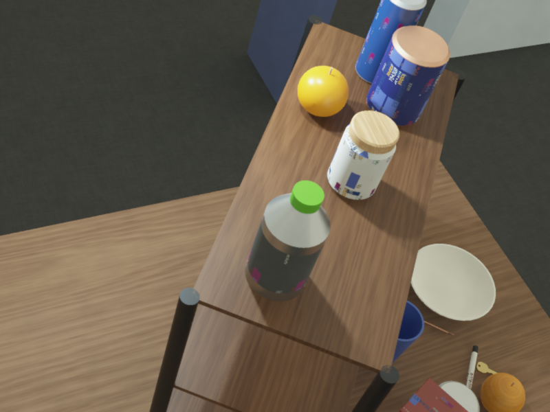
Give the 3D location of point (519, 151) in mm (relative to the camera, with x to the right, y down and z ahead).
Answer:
(802, -179, 2760)

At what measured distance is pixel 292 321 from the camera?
0.857 m

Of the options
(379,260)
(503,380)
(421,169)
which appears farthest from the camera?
(503,380)

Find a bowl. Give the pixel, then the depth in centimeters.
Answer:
(453,282), 143.3 centimeters

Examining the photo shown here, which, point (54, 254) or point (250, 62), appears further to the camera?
point (250, 62)

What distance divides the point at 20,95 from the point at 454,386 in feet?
5.534

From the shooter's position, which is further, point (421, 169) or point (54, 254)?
point (54, 254)

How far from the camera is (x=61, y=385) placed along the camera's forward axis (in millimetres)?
1162

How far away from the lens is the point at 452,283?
56.31 inches

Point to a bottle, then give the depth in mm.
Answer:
[288, 243], 796 mm

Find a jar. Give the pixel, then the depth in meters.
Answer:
(363,154), 0.922 meters

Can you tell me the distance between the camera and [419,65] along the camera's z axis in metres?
0.998

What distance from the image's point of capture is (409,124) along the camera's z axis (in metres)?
1.080

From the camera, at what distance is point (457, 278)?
1441mm

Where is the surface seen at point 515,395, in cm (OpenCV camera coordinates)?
(35.7, 28.3, 125.1)

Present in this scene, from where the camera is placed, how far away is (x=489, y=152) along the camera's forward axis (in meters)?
2.724

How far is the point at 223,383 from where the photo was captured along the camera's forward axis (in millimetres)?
1004

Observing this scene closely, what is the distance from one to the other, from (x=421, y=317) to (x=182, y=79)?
1.565 metres

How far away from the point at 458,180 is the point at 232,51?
0.835 metres

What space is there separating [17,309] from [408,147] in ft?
1.994

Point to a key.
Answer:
(484,369)
